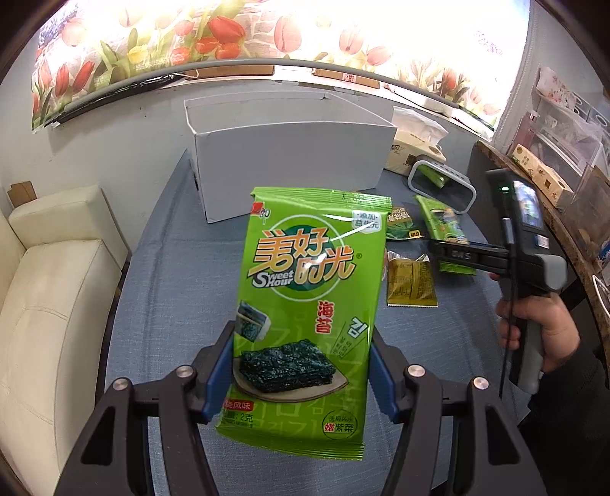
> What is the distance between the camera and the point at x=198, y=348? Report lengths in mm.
185 mm
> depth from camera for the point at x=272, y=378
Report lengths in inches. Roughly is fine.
4 in
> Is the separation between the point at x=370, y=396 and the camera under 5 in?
nope
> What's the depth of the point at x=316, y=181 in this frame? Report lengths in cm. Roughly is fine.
31 cm
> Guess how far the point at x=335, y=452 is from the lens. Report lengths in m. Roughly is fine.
0.08 m
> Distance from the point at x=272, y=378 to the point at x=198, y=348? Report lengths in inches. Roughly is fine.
5 in
